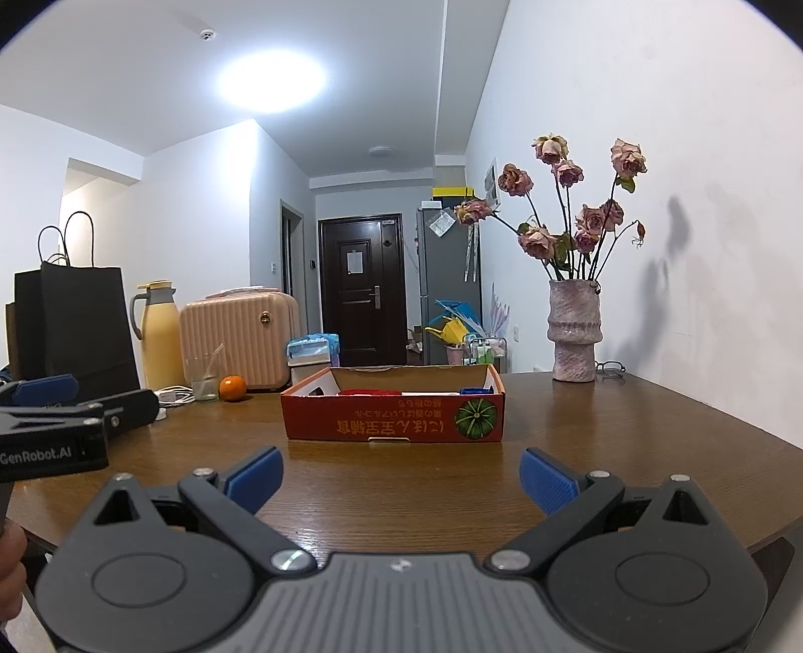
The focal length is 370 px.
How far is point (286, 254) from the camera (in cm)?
400.3
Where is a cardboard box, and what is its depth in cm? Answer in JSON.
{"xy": [427, 411], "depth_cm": 50.6}
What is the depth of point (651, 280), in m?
0.738
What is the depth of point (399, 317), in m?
5.137
